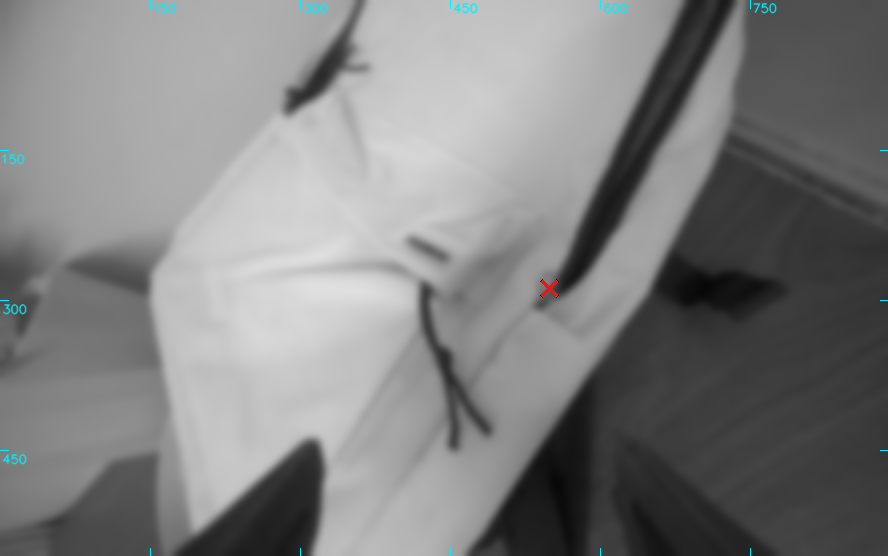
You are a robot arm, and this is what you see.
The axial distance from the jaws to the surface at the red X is 7.6 cm.
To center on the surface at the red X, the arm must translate right.
